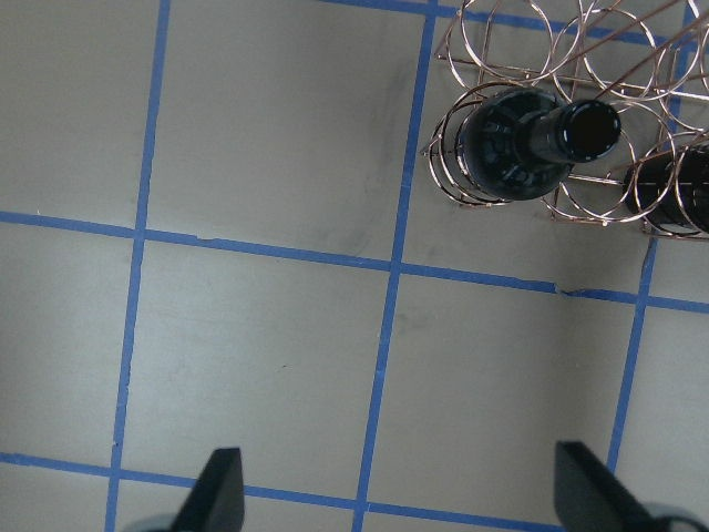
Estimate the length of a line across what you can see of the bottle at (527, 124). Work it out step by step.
Physical size ≈ 6.6 cm
Edge pixels: (504, 90), (564, 178)
Size in the image = √((564 - 504)² + (178 - 90)²) = 107 px
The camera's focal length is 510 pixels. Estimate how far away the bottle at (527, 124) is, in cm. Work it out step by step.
Distance from the camera = focal length · physical size / size in the image = 510 · 6.6 / 107 = 31.5 cm
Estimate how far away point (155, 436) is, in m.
0.50
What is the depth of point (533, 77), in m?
0.47
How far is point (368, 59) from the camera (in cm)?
47.3
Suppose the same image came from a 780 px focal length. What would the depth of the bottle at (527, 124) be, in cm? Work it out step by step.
Distance from the camera = focal length · physical size / size in the image = 780 · 6.6 / 107 = 48.1 cm
